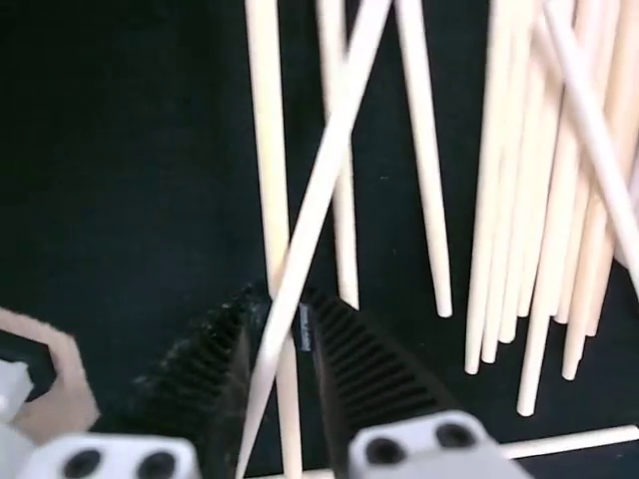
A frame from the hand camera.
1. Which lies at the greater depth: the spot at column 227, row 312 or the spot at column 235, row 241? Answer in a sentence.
It's the spot at column 235, row 241.
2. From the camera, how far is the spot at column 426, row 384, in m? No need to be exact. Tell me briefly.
0.09 meters, roughly.
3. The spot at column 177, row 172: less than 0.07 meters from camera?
no
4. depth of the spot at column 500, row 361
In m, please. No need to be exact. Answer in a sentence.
The depth is 0.16 meters.
